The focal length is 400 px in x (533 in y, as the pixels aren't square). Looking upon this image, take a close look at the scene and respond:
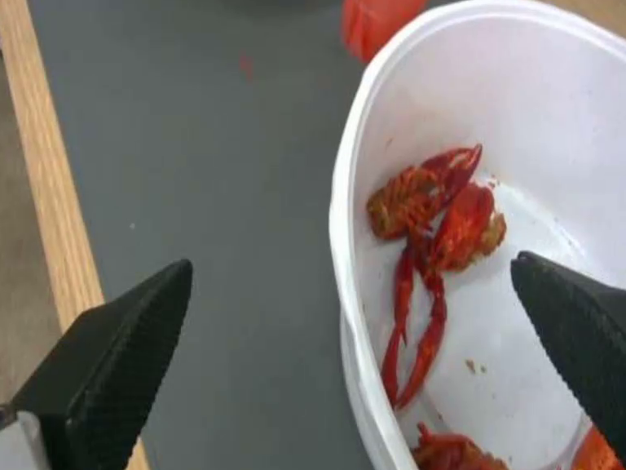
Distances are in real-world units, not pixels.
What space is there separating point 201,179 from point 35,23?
147 mm

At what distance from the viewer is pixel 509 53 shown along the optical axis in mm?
222

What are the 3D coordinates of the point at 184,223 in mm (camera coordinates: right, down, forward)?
(-75, -5, 231)

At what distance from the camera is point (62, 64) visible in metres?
0.259

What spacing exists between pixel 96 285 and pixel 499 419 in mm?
225

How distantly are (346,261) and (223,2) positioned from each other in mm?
234

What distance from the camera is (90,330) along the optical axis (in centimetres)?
8.7

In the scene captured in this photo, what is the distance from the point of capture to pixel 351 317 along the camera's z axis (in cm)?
13.1

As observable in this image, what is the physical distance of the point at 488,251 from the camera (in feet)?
0.761

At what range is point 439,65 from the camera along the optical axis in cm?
21.2

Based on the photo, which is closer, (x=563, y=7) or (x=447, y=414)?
(x=447, y=414)

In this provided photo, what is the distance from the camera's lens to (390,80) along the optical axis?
185mm

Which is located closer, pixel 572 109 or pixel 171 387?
pixel 171 387

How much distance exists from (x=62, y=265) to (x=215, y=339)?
8.7 cm

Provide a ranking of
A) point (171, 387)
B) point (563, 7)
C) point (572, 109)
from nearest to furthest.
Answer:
1. point (171, 387)
2. point (572, 109)
3. point (563, 7)

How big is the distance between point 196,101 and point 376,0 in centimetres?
13.2

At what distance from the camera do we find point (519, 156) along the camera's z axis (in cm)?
25.3

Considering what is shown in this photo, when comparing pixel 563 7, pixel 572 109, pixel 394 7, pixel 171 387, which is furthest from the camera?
pixel 563 7

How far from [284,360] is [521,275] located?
0.430 feet

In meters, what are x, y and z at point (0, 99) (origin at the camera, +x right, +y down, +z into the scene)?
(-0.905, -0.295, 1.144)

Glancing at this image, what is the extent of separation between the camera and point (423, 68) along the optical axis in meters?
0.205

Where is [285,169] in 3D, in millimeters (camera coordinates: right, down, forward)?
(-18, -32, 257)

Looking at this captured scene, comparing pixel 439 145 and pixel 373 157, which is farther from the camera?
pixel 439 145
